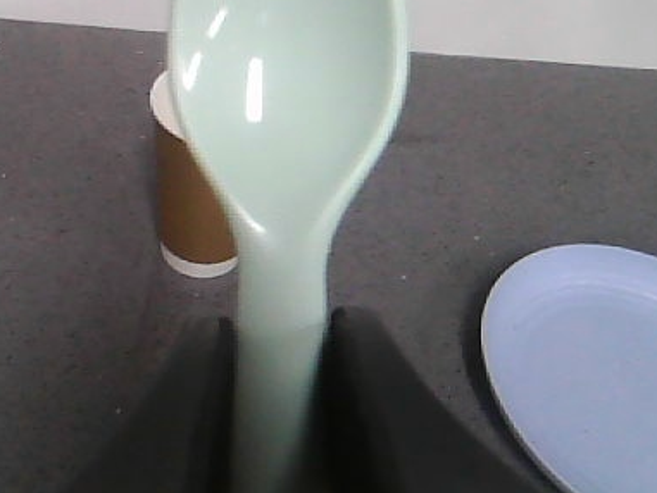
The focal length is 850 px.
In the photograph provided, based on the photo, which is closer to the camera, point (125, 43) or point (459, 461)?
point (459, 461)

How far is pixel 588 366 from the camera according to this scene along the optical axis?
0.588 meters

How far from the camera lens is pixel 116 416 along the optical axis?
49.8 cm

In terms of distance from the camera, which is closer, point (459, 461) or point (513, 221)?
point (459, 461)

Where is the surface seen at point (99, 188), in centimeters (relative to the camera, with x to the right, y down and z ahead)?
(-16.7, -4.2, 61.9)

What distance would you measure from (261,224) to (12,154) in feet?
1.842

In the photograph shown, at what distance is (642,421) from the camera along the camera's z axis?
0.567 metres

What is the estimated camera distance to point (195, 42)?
0.130 metres

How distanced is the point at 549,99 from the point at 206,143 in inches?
29.21

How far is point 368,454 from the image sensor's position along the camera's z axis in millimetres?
92

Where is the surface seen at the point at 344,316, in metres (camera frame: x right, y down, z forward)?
(0.002, 0.009, 0.119)

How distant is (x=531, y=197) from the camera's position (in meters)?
0.710

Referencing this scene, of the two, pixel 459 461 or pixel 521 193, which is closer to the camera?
pixel 459 461

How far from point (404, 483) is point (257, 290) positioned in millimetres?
40

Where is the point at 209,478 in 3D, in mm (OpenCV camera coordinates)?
(-12, 22, 86)

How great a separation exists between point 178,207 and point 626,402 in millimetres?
309

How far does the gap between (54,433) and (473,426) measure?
0.245 m

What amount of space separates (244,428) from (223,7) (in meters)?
0.063

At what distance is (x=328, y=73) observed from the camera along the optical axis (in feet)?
0.424

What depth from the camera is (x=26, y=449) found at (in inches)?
18.61

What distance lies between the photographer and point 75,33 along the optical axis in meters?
0.744

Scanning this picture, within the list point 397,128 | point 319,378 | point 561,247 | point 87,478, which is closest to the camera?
point 87,478

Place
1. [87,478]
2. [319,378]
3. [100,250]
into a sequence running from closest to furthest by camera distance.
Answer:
[87,478] < [319,378] < [100,250]
